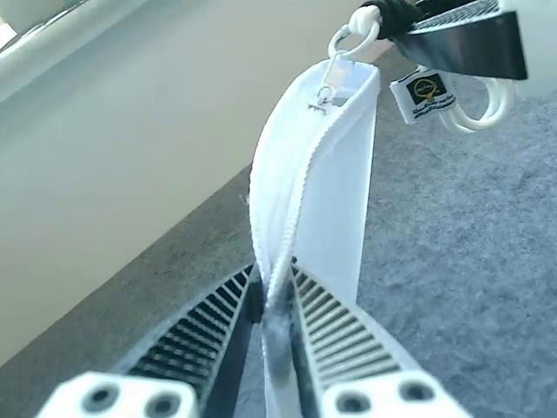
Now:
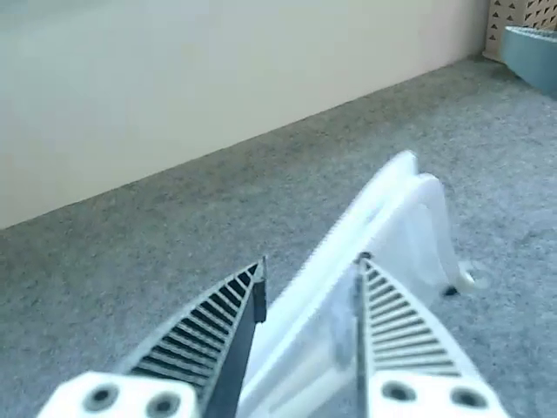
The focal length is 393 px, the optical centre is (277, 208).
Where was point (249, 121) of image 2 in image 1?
[232, 157]
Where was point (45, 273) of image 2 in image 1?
[90, 363]
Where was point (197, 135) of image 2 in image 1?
[189, 187]
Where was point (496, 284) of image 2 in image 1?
[506, 236]
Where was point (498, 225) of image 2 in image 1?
[491, 177]
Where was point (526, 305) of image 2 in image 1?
[542, 247]
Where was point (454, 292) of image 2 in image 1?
hidden
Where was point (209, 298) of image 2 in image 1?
on the gripper
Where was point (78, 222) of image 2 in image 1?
[106, 305]
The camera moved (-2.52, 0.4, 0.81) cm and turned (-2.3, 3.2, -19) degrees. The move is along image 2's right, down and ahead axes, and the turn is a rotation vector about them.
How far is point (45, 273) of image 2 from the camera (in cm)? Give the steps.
In image 1: (90, 363)
Lens distortion: small
Without the rotation = (90, 363) rotated by (2.3, -3.2, 19) degrees = (26, 276)
Parallax in x = 26 - 45 = -19 px
Pixels from centre = 26 - 277 = -251 px
Depth = (focal length · move right - pixels from centre · move ahead) / parallax = (393 · (-2.52) - (-251) · 0.81) / (-19) = (-990.36 - (-203.31)) / (-19) = -787.05 / (-19) = 41.4 cm
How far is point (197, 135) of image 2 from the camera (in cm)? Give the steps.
In image 1: (189, 187)
Lens distortion: small
Without the rotation = (189, 187) rotated by (2.3, -3.2, 19) degrees = (180, 139)
Parallax in x = 180 - 197 = -17 px
Pixels from centre = 180 - 277 = -97 px
Depth = (focal length · move right - pixels from centre · move ahead) / parallax = (393 · (-2.52) - (-97) · 0.81) / (-17) = (-990.36 - (-78.57)) / (-17) = -911.79 / (-17) = 53.6 cm
